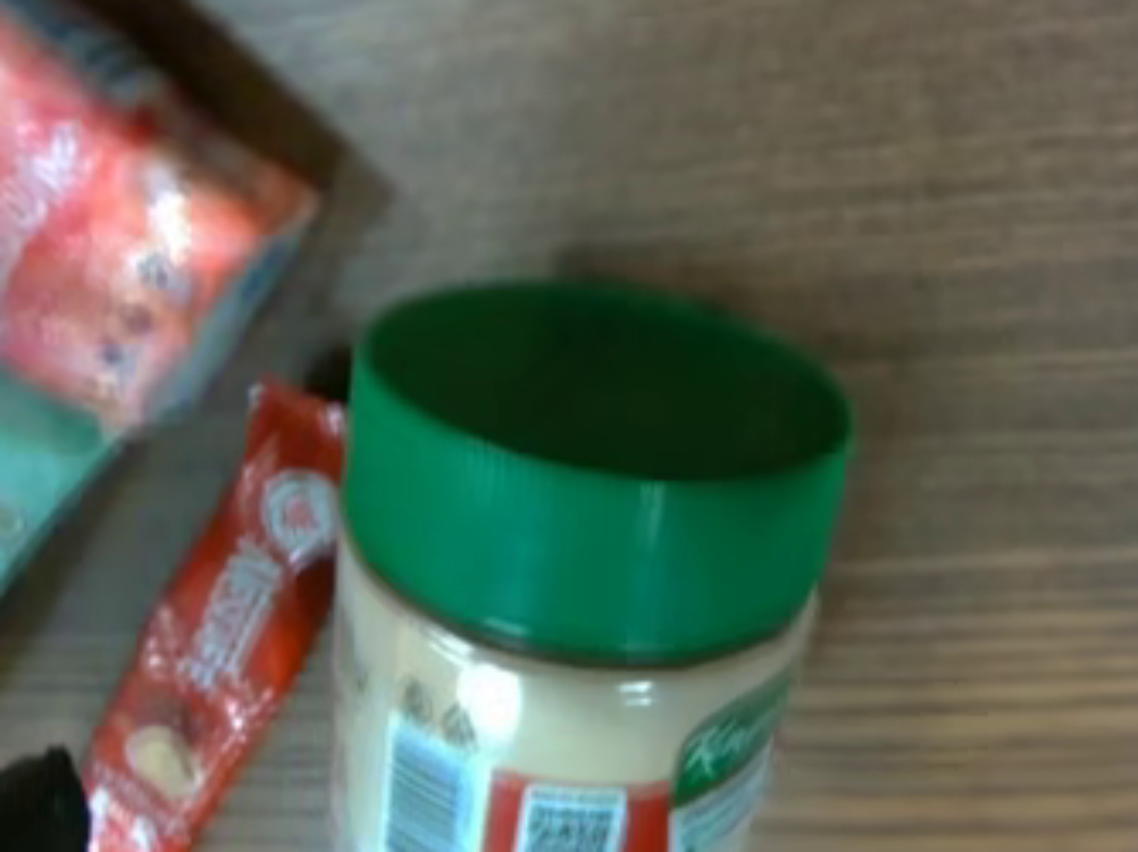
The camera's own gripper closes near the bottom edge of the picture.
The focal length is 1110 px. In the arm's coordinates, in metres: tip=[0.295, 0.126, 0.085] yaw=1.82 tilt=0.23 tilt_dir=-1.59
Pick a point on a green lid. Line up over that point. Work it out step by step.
Green lid: pixel (601, 441)
Going straight down, the gripper lands at: (679, 619)
Gap right in the image ≈ -0.010 m
Gap up in the image ≈ 0.019 m
Image right, in the arm's axes = (cos(yaw), sin(yaw)) = (cos(1.82), sin(1.82)) = (-0.247, 0.969)
Image up, in the arm's axes = (-sin(yaw), cos(yaw)) = (-0.969, -0.247)
Move = gap right * image right + gap up * image up = -0.010 * (-0.247, 0.969) + 0.019 * (-0.969, -0.247) = (-0.016, -0.014) m
Goal = tip + move = (0.295, 0.126) + (-0.016, -0.014) = (0.279, 0.112) m
Distance to move = sqrt((-0.016)^2 + (-0.014)^2) = 0.021 m
Lined up already (within 0.02 m)? 0.021 >= 0.02, so no
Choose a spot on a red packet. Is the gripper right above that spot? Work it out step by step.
Red packet: pixel (243, 604)
Going straight down, the gripper lands at: (679, 619)
Gap right in the image ≈ -0.089 m
Gap up in the image ≈ -0.040 m
Image right, in the arm's axes = (cos(yaw), sin(yaw)) = (cos(1.82), sin(1.82)) = (-0.247, 0.969)
Image up, in the arm's axes = (-sin(yaw), cos(yaw)) = (-0.969, -0.247)
Move = gap right * image right + gap up * image up = -0.089 * (-0.247, 0.969) + (-0.040) * (-0.969, -0.247) = (0.061, -0.076) m
Goal = tip + move = (0.295, 0.126) + (0.061, -0.076) = (0.356, 0.050) m
Distance to move = sqrt(0.061^2 + (-0.076)^2) = 0.097 m
Lined up (within 0.02 m)? 0.097 >= 0.02, so no
